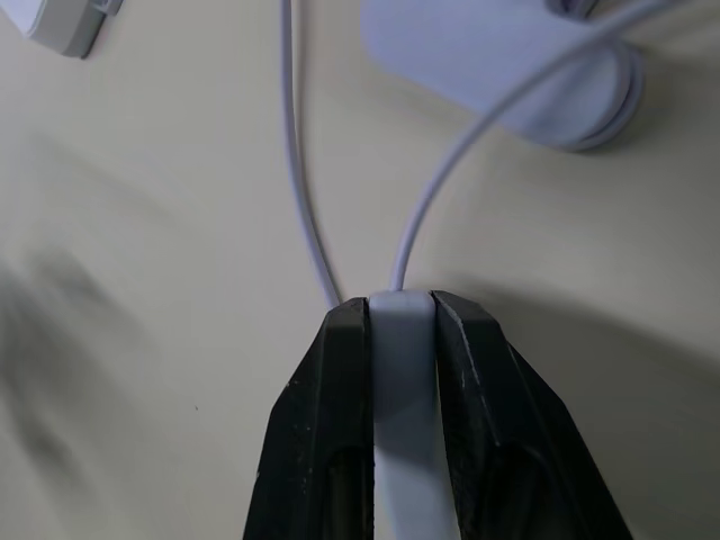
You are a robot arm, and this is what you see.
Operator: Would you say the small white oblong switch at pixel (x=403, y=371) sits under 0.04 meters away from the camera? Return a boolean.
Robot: false
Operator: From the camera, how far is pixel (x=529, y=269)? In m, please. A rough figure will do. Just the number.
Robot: 0.11
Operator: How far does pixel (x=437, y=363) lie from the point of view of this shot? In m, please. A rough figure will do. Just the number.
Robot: 0.09
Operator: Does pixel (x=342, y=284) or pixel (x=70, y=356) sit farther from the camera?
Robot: pixel (x=70, y=356)
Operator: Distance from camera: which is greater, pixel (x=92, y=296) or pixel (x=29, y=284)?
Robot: pixel (x=29, y=284)
